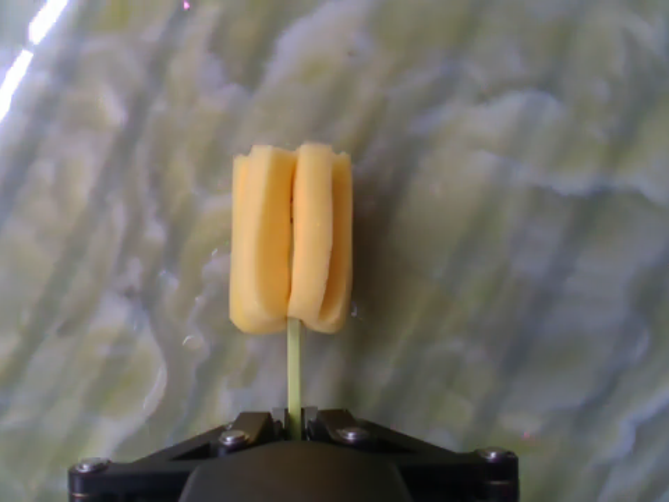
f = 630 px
Given 18 inches, is point (563, 441) nearer the camera than that?
A. No
B. Yes
B
How long would a straight line from point (392, 303) to point (563, 441) be?
A. 3.8 inches
B. 1.2 inches
C. 2.1 inches
A
I need the actual distance from point (264, 407) to point (666, 303), not the on-screen one.
A. 7.2 inches
B. 4.9 inches
C. 10.6 inches
A
How far does point (141, 414) lie from the point of view of this shot?
A. 23.1 inches
B. 11.3 inches
B
Point (141, 414) to point (554, 193), how far?
A. 8.3 inches
B. 4.7 inches
A
